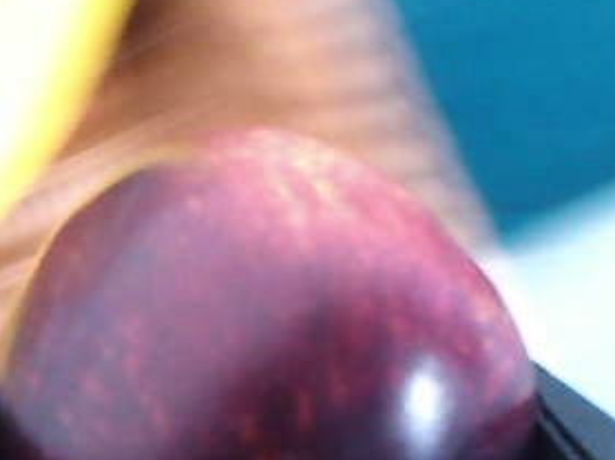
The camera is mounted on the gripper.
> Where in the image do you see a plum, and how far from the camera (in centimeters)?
(x=266, y=394), 9.5 centimetres
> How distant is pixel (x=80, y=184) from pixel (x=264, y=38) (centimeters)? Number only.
7.1
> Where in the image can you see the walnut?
not in the image
